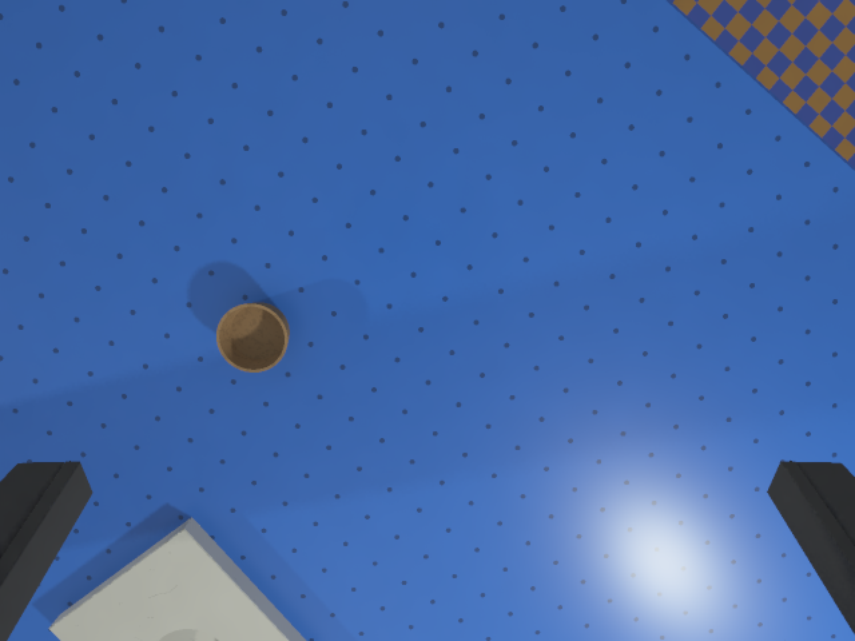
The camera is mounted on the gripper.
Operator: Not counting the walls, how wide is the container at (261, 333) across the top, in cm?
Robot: ~2.8 centimeters
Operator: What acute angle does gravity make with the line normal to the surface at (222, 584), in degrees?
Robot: ~1°
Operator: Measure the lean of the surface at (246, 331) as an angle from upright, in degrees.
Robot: ~90°
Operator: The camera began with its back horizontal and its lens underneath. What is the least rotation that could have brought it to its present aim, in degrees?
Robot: ~12°
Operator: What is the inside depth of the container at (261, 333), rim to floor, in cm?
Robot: ~1.1 centimeters
